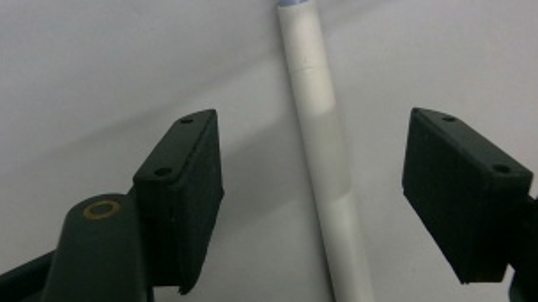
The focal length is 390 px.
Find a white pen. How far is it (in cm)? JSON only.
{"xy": [328, 182], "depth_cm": 13.0}
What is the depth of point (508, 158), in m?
0.078
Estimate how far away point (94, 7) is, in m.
0.121
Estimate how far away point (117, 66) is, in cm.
12.1
